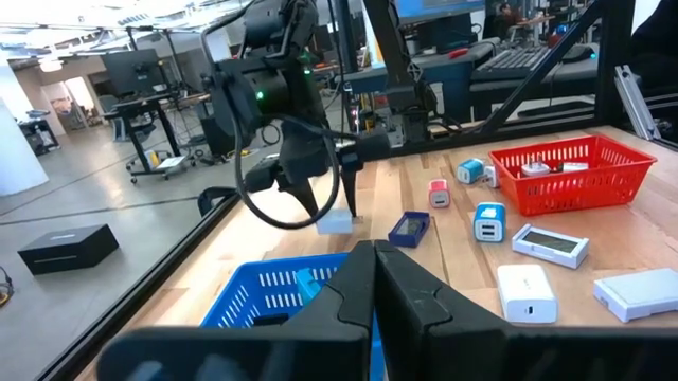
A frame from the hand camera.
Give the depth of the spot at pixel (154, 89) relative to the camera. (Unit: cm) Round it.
About 346 cm.
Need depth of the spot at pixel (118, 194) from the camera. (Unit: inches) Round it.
About 149 in.
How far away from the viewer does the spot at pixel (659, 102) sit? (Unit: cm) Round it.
About 66 cm.
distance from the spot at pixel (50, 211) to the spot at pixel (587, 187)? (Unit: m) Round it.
About 4.72 m.
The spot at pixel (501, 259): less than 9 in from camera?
Nope.
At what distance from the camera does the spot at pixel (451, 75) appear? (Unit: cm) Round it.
About 98 cm.
